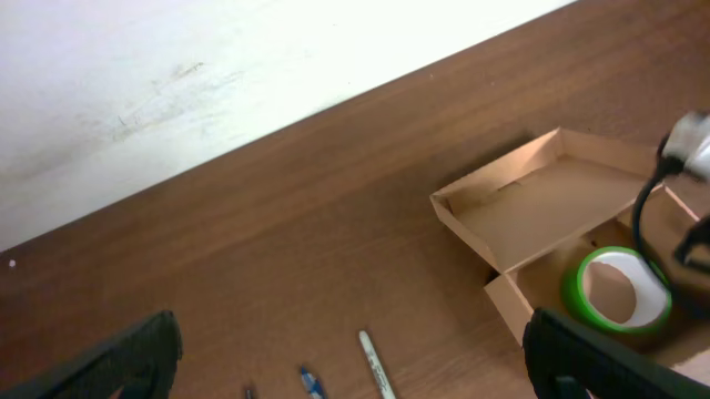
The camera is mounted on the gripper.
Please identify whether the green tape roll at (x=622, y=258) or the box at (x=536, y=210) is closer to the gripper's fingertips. The box.
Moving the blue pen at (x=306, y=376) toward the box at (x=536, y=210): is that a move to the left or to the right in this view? Right.
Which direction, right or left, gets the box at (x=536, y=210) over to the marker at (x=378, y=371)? Left.
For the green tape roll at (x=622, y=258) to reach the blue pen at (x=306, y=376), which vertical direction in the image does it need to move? Down.
